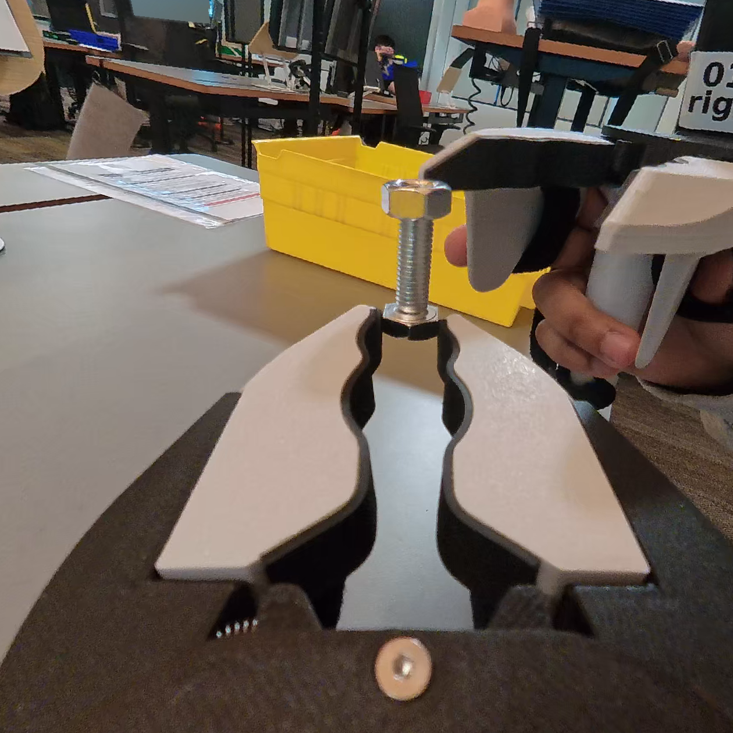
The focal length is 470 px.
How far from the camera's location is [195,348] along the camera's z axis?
32.8 centimetres

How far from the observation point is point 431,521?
0.226 metres

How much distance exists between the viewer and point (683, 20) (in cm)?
121.5

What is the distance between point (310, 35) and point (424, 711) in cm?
138.0

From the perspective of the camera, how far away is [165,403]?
0.278 m

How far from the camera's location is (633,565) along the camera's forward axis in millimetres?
61

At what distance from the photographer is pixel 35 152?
3545 millimetres

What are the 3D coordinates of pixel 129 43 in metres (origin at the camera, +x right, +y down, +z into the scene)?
(-1.405, -1.945, 2.887)

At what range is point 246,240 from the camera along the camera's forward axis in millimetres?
517

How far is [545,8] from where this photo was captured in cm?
135.6

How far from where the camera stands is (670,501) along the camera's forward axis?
6.9 centimetres

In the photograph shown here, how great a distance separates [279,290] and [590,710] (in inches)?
15.80

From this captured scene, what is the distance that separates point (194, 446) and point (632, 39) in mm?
1782

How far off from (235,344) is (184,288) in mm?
98

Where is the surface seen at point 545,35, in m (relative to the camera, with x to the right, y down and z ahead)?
(0.574, -1.059, 1.406)

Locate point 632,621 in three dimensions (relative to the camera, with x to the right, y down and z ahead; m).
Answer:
(0.033, 0.031, 0.056)

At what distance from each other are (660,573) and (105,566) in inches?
2.96
